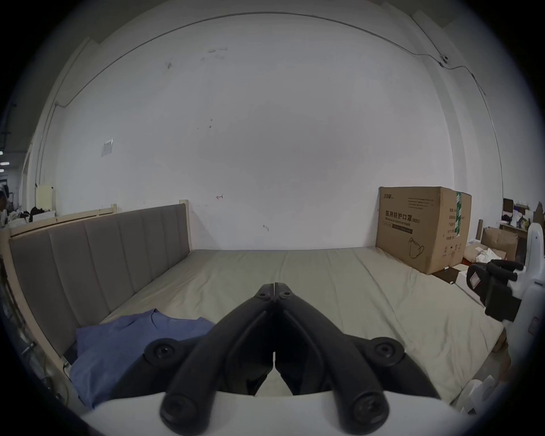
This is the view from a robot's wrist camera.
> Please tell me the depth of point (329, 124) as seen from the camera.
104.0 cm
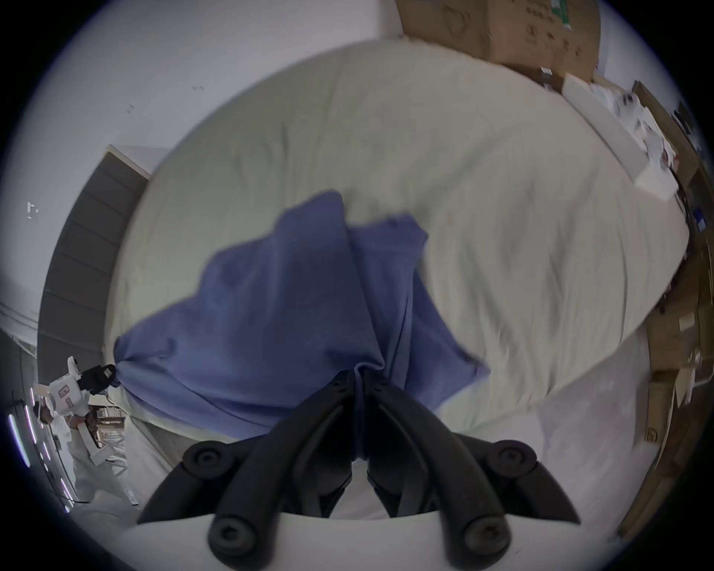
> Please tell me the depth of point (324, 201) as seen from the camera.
19.8 cm
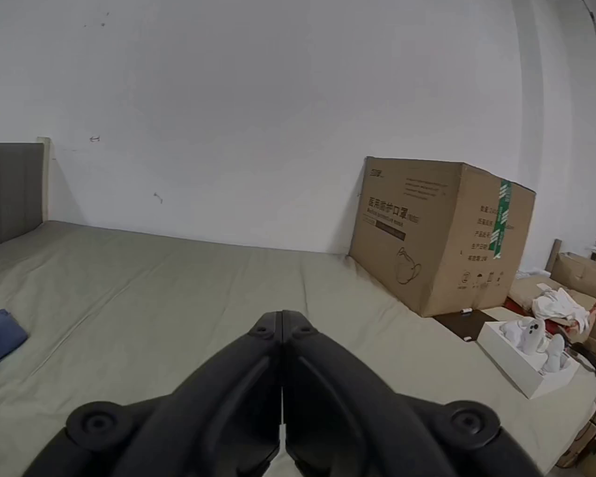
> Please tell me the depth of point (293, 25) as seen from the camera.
93.0 cm
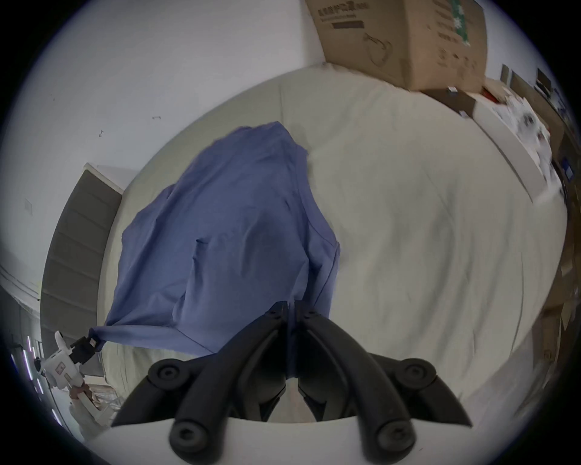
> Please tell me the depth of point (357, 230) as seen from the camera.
19.7 cm
